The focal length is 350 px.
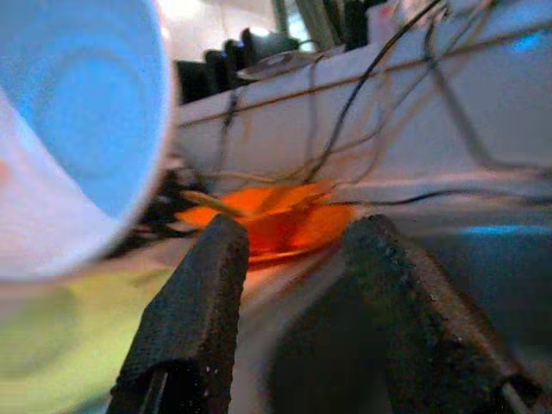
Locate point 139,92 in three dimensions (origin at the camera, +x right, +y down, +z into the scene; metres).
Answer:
(-0.068, -0.055, 0.175)

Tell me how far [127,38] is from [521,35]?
0.417m

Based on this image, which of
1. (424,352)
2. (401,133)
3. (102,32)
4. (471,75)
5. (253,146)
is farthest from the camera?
(253,146)

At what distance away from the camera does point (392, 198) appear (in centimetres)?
50.7

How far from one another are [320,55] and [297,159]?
0.543ft

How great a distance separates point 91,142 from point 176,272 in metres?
0.150

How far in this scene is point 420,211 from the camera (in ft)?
1.488

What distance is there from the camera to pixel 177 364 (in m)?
0.056

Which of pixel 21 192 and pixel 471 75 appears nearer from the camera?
pixel 21 192

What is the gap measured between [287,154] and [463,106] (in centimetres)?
27.6

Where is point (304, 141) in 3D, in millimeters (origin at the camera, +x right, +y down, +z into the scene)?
(51, -98, 569)

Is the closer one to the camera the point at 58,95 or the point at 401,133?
the point at 58,95

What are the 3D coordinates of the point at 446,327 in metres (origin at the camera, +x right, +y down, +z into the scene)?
(0.030, 0.022, 0.060)

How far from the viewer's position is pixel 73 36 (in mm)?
184

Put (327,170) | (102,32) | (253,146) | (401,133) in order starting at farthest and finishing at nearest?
(253,146), (327,170), (401,133), (102,32)

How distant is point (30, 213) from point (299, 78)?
444 millimetres

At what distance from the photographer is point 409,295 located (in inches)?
2.69

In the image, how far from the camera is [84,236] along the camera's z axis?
6.89 inches

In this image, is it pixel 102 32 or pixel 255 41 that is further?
pixel 255 41

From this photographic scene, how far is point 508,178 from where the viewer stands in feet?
1.375

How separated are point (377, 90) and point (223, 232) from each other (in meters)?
0.450

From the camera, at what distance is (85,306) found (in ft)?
1.143

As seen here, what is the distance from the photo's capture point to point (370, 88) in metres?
0.482
